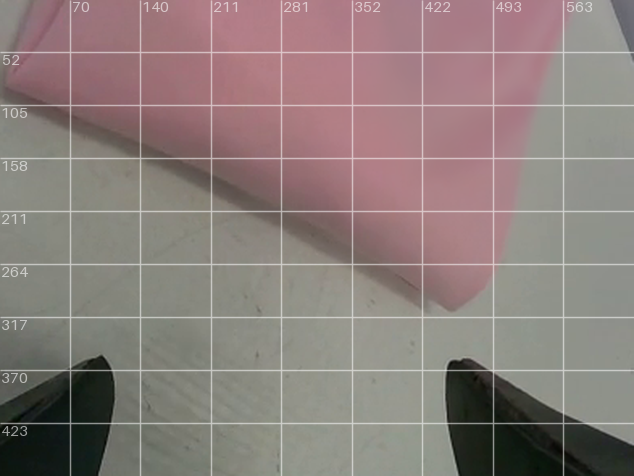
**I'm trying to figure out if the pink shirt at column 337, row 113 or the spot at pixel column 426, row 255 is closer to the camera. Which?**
pink shirt at column 337, row 113

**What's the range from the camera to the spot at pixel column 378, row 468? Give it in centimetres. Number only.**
28.3

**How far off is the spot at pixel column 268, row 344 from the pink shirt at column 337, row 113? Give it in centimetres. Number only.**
8.8

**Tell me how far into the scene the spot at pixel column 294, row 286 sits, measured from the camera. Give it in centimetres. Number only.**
24.6

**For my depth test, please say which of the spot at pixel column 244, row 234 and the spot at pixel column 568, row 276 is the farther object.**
spot at pixel column 568, row 276

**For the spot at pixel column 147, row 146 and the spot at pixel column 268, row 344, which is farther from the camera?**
spot at pixel column 268, row 344

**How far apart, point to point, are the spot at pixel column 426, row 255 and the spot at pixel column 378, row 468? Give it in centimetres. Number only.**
10.3

